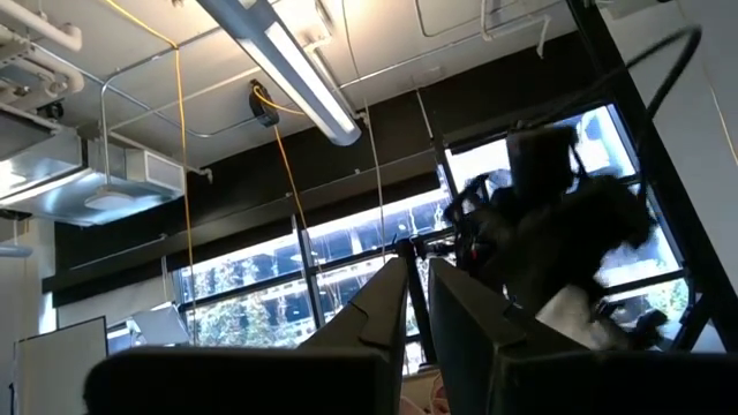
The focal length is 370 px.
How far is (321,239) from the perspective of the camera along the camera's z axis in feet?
11.285

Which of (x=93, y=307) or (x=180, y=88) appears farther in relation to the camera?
(x=93, y=307)

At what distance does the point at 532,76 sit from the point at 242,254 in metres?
3.022

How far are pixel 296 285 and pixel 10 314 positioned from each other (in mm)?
2679

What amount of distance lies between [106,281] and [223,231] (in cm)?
134.7

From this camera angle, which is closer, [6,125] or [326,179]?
[6,125]

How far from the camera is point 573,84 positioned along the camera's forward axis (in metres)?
3.002

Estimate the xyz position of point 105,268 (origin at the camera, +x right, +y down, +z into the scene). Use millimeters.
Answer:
(-2624, 558, 3632)

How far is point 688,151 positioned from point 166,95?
145.86 inches

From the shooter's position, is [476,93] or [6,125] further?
[476,93]

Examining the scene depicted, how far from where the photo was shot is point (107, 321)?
3.574m

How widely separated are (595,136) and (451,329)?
11.459 ft

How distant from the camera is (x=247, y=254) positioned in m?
3.535

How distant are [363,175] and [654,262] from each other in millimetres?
2367

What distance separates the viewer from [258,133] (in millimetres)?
3447

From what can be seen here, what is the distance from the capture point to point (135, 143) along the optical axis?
10.349ft

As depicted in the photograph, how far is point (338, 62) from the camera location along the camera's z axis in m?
2.815

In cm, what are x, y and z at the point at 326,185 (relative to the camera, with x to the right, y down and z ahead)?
(-40.9, -23.5, 336.0)

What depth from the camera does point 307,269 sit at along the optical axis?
340.8 centimetres

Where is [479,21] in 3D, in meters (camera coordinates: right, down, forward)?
(0.792, -1.411, 2.754)

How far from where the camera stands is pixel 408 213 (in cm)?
330.9
